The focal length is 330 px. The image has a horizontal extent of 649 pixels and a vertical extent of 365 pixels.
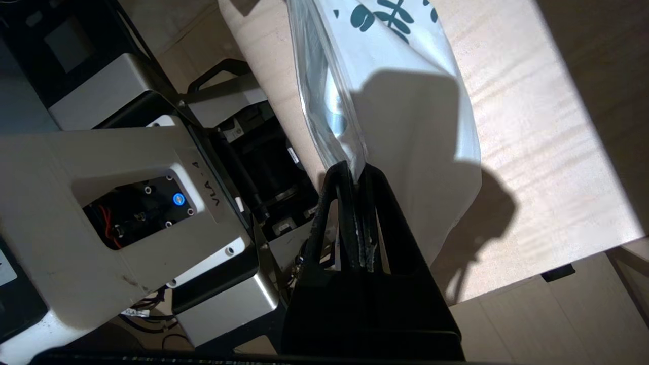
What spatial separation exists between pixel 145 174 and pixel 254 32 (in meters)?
0.19

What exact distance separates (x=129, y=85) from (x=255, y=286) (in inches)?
11.58

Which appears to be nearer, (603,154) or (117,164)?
(603,154)

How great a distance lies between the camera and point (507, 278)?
0.26 metres

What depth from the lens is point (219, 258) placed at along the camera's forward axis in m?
0.43

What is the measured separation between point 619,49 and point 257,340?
1.547ft

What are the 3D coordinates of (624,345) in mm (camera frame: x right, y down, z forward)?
(879, 484, 961)

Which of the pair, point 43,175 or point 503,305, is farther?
point 503,305

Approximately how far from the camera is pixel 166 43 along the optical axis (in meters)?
1.16

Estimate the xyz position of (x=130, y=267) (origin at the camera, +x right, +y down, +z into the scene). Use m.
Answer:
(-0.149, 0.065, 0.248)

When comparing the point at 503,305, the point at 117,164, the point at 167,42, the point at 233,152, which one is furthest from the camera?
the point at 167,42

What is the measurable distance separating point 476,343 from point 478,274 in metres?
1.00

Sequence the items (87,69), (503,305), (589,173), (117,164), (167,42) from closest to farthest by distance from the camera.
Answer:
(589,173)
(117,164)
(87,69)
(503,305)
(167,42)

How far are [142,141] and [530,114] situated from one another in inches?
13.89

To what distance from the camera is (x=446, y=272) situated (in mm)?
274

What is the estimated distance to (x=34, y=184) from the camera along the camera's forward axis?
21.3 cm

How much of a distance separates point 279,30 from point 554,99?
213 millimetres

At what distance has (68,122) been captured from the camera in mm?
420

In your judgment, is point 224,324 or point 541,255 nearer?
point 541,255

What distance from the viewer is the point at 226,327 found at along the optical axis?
1.422 feet

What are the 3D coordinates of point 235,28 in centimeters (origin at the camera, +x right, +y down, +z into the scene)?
(-7.8, -13.1, 28.0)

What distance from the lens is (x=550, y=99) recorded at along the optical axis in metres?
0.23

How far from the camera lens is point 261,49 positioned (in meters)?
0.27
